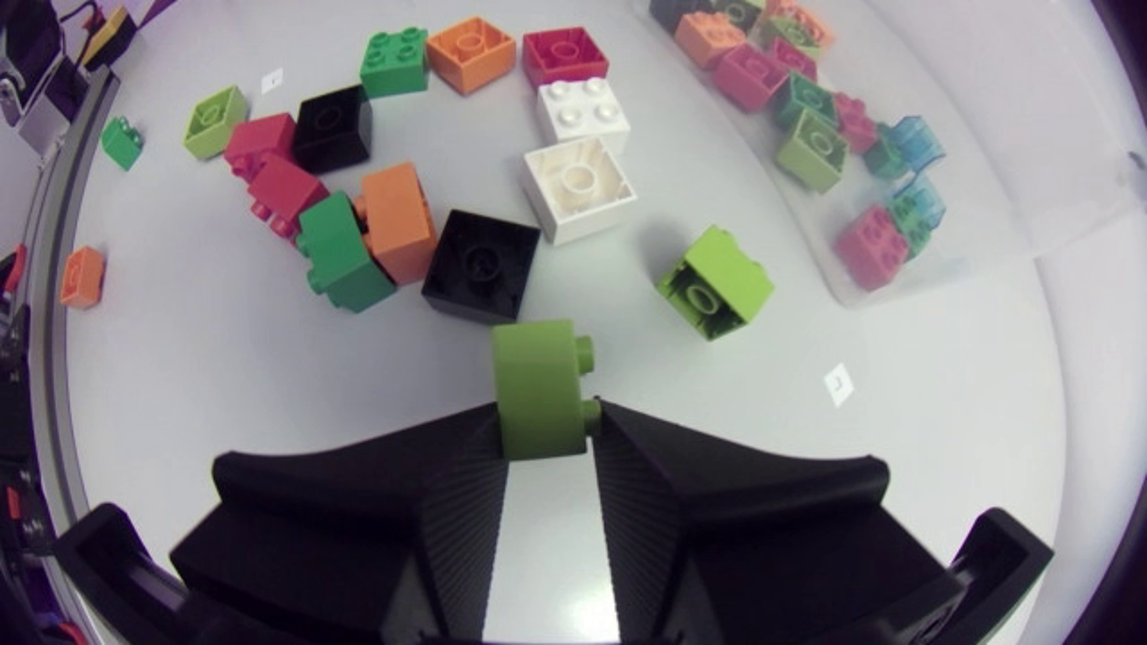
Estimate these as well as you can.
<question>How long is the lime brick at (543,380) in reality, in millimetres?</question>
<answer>31</answer>
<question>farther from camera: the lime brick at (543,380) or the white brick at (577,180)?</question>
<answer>white brick</answer>
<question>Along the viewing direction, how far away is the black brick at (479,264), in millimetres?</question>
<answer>137</answer>
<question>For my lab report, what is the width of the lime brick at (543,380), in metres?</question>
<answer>0.019</answer>
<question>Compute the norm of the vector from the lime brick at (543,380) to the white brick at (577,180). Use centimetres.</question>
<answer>8.7</answer>
